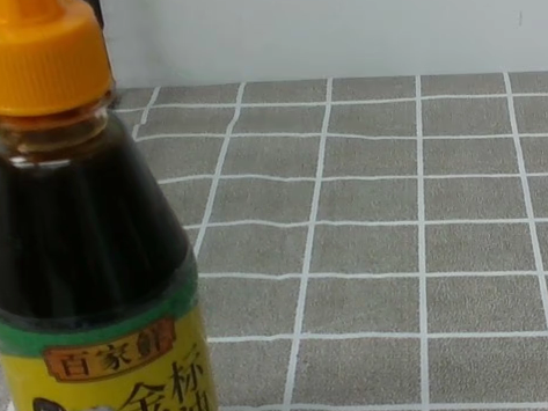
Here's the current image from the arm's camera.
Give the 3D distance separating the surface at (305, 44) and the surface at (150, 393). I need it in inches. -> 13.5 inches.
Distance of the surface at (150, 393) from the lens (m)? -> 0.291 meters.
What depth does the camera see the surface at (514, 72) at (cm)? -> 59.3 centimeters.
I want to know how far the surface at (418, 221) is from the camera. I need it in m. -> 0.467 meters.
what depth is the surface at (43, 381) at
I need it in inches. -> 11.2 inches.
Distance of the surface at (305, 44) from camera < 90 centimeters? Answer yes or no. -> Yes.
